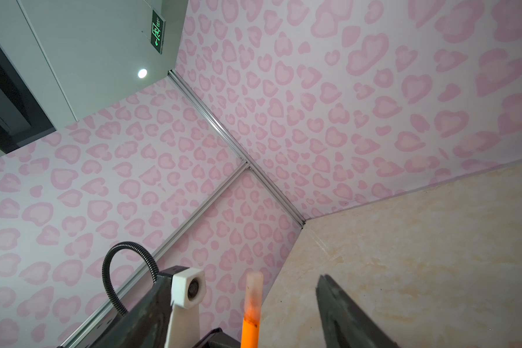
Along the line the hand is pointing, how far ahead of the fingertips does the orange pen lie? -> ~2.2 in
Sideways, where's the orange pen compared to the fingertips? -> 0.5 in to the right
